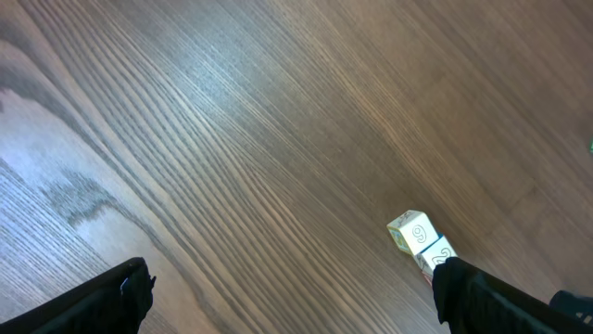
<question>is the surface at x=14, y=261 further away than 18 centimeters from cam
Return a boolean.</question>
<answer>True</answer>
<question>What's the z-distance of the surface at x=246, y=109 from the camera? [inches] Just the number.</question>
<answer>11.3</answer>
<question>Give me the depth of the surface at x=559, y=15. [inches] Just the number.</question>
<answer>13.7</answer>
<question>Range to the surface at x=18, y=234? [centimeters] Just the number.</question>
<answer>25.4</answer>
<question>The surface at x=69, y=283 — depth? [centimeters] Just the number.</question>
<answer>25.8</answer>
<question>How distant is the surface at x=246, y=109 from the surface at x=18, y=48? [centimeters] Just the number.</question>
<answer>20.0</answer>
